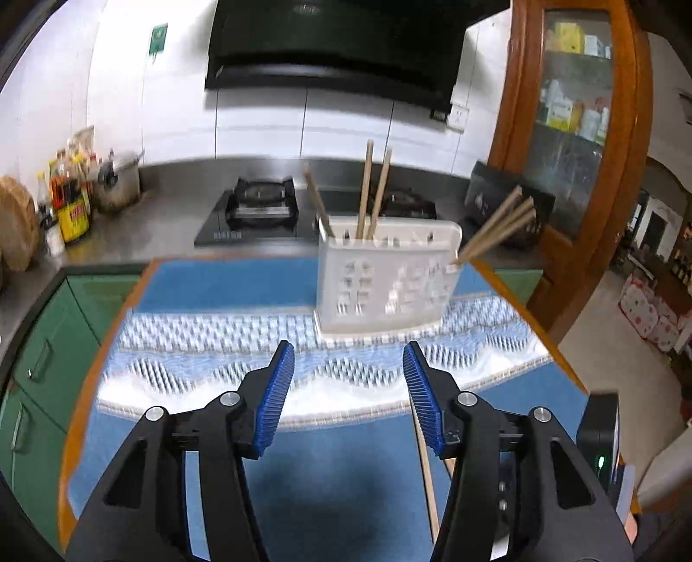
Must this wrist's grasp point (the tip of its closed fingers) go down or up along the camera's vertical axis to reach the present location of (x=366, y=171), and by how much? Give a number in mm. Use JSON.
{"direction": "up", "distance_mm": 164}

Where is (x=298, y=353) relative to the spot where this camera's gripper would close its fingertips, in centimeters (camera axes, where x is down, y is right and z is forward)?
(5.8, -6.3, 19.1)

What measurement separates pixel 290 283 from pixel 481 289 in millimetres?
373

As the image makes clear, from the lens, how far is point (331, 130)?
2.891ft

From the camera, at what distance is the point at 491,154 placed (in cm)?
102.5

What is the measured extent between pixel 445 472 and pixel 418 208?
75.3 centimetres

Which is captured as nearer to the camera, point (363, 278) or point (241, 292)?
point (363, 278)

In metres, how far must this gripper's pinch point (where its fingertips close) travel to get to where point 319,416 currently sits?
0.168

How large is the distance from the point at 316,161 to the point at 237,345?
0.799 m

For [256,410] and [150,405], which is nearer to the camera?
[256,410]

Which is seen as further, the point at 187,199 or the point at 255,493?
the point at 187,199

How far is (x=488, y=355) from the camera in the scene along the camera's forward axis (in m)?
0.347

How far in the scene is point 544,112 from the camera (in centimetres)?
72.1

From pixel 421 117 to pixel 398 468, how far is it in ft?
3.641

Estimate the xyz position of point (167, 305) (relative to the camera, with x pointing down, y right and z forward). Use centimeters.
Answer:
(4.1, -28.8, 35.0)

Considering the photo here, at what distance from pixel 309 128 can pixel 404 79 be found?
39.9 cm

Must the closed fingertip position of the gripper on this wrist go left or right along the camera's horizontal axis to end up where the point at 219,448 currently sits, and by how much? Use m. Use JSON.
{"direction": "left", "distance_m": 0.033}

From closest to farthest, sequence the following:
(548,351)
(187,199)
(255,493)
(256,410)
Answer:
1. (256,410)
2. (255,493)
3. (548,351)
4. (187,199)

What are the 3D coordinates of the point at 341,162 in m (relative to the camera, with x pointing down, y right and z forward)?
(-0.441, -0.026, 0.940)

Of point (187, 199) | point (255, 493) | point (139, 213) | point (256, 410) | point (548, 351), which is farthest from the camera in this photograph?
point (187, 199)

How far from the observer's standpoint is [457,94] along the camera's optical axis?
846mm

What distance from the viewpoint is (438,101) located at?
0.810 m

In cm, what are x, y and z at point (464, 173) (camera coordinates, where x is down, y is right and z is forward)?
(-49.0, 53.3, 108.1)

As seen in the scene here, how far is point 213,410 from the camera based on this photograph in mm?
66

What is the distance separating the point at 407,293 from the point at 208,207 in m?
0.690

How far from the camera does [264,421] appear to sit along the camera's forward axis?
0.070 metres

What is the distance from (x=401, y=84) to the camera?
0.757 metres
